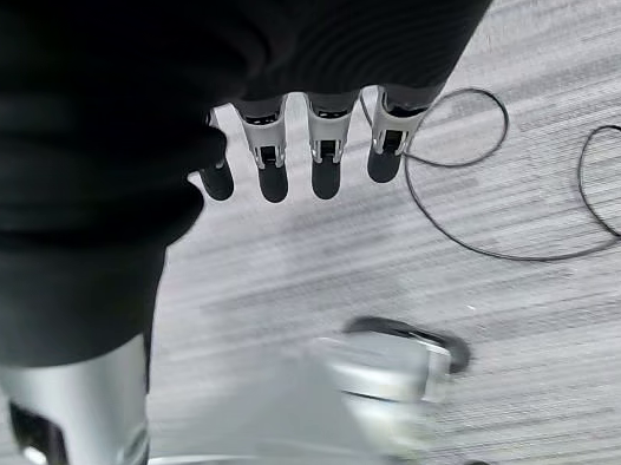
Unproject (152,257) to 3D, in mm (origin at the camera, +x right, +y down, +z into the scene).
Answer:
(-26, 4, 62)

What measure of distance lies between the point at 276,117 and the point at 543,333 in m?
0.545

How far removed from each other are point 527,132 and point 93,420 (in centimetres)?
65.7

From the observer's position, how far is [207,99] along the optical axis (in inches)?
2.33

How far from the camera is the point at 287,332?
630 millimetres

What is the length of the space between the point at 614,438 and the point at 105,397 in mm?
647

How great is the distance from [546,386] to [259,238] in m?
0.479

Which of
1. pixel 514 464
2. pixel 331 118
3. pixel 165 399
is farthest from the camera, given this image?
pixel 165 399

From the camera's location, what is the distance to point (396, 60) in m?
0.080

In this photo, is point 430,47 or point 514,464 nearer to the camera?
point 430,47

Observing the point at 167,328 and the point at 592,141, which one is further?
the point at 167,328

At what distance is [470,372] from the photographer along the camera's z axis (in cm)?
54.1

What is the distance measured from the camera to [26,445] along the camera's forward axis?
63mm

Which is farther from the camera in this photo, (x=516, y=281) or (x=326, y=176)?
(x=516, y=281)

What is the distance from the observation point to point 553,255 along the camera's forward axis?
0.542 m

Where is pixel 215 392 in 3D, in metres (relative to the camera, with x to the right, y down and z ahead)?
(-0.168, 0.283, 0.655)

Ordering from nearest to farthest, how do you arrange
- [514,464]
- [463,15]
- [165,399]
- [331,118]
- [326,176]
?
[463,15] < [331,118] < [326,176] < [514,464] < [165,399]

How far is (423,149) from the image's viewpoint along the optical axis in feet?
1.999

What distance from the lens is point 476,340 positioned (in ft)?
1.789

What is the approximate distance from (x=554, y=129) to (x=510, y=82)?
0.324 ft

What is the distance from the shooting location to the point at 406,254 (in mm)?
590

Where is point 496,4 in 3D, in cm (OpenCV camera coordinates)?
(30.3, -37.4, 62.4)

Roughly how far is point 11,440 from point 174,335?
0.464m
